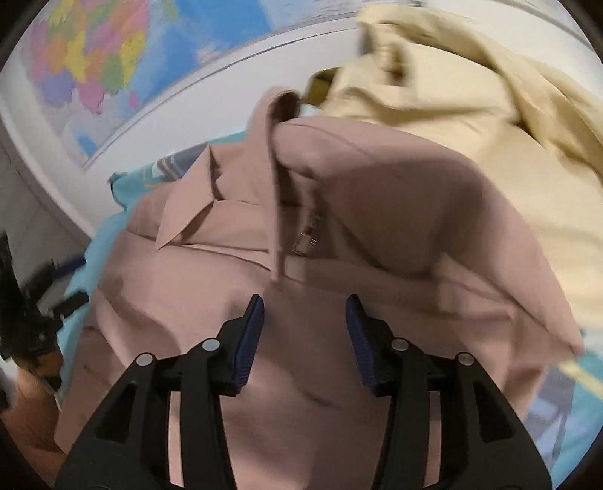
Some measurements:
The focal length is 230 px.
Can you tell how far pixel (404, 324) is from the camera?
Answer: 10.5 cm
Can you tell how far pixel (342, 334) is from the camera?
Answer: 11.8 cm
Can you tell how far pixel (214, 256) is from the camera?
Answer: 18.5 cm
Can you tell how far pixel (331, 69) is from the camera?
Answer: 13.6 cm
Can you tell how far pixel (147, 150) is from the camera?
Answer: 35.7 cm
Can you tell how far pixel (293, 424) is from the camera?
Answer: 9.5 cm
